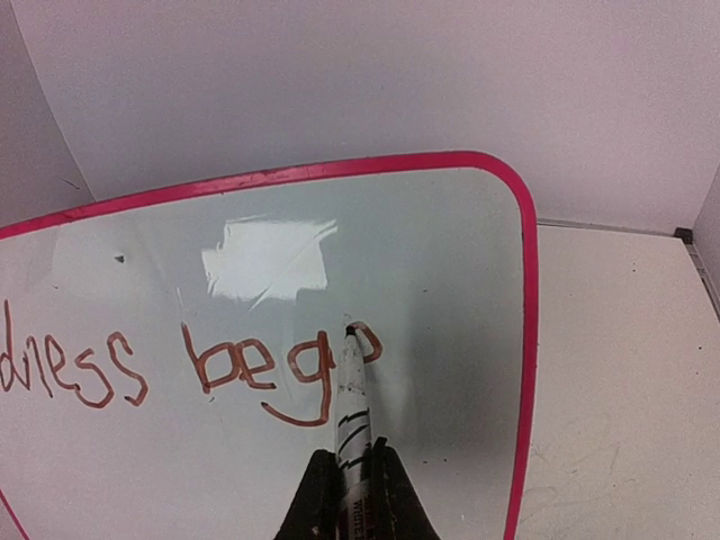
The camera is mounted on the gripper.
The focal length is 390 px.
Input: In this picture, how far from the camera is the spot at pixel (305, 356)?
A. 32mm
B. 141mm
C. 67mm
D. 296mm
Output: B
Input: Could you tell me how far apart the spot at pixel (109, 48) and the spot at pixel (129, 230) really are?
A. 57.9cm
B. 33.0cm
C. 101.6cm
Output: A
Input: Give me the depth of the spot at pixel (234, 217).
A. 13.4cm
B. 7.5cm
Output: A
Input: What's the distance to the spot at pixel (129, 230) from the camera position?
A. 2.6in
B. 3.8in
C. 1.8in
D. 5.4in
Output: D
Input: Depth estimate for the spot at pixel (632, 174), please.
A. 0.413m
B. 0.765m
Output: A
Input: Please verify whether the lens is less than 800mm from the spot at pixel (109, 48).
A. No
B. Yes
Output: B
